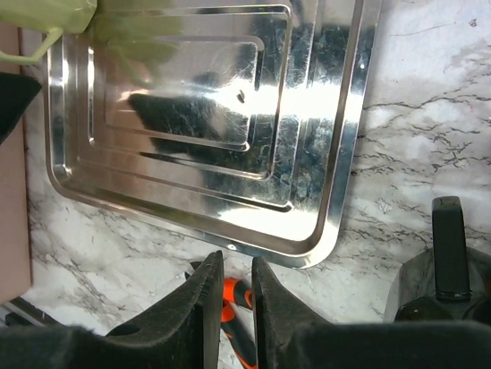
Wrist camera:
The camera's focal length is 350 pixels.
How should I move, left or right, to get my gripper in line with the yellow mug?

Left

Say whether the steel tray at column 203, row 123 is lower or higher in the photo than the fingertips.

Higher

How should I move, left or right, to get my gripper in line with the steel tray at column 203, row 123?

Left

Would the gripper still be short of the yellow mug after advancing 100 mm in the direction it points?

Yes

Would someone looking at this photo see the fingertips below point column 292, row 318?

No

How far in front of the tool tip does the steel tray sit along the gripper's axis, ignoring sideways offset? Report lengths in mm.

184 mm

